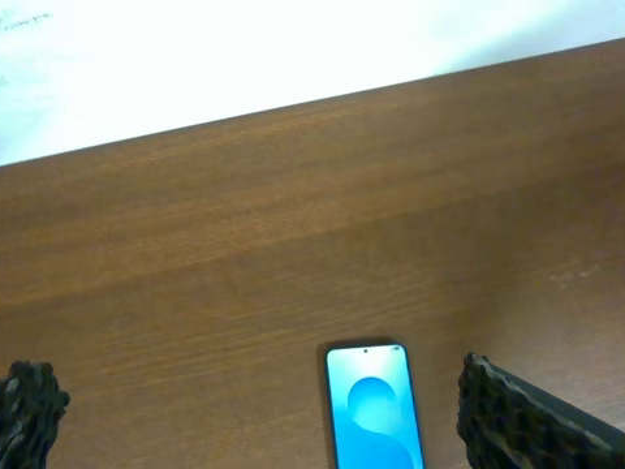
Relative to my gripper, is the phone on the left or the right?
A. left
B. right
B
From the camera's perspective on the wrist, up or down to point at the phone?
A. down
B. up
A
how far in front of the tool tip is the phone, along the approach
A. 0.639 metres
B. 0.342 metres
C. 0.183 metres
C
